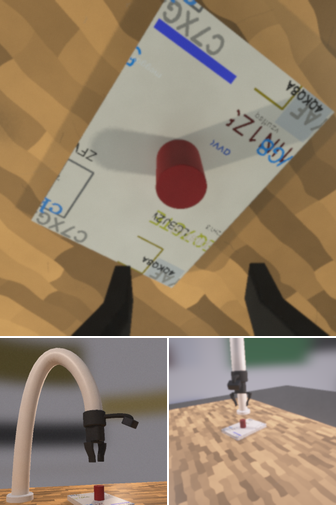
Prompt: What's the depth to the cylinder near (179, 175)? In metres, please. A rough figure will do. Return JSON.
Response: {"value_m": 0.19}

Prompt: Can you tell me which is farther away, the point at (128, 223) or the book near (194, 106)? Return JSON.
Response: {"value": "point at (128, 223)"}

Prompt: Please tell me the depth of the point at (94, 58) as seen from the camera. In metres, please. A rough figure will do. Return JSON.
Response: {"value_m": 0.22}

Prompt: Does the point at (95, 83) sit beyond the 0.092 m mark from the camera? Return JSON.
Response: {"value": true}

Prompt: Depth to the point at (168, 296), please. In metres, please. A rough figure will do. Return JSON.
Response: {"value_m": 0.32}

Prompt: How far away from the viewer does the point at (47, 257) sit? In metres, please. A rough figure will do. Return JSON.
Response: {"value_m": 0.29}

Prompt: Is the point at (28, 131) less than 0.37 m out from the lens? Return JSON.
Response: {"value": true}

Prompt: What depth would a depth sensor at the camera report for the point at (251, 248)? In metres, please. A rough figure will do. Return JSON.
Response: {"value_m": 0.29}

